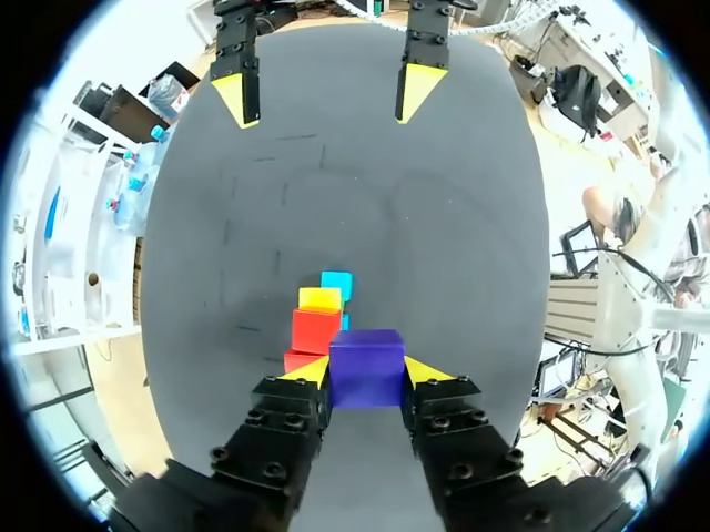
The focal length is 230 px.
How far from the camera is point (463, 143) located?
11.04 inches

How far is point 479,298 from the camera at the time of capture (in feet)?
0.887

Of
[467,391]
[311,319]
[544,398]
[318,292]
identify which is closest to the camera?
[467,391]

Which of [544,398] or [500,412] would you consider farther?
[544,398]

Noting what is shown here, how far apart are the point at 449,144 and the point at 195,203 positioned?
15.34 inches

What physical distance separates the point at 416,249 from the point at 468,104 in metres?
0.271

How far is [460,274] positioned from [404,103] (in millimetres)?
221

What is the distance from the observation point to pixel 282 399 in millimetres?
64

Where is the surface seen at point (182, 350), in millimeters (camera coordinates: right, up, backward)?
(-291, -127, -271)

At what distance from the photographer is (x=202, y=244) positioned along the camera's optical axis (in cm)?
27.8

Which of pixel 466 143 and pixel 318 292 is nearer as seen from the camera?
pixel 318 292

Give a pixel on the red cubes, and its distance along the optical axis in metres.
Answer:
(315, 330), 0.155 metres

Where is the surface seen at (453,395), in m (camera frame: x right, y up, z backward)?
(0.029, -0.041, -0.065)

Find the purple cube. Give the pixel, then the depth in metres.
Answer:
[367, 367], 0.091 metres

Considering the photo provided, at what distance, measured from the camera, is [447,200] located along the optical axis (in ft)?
0.907

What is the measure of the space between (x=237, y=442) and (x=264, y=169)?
1.055 feet

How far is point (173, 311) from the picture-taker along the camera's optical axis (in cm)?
27.4

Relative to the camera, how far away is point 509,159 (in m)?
0.279

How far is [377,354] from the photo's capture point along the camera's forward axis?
0.299 feet
